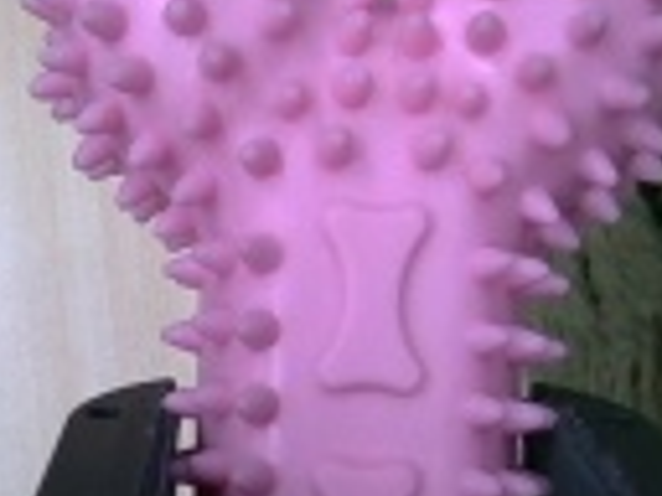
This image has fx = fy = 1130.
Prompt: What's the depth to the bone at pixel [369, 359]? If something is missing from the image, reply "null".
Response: It's 7.8 cm away.

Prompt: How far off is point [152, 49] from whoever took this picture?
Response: 8.4 cm from the camera.

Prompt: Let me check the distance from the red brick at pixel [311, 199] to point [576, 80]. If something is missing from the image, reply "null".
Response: null

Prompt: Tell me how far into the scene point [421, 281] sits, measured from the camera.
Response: It's roughly 8.0 cm from the lens.

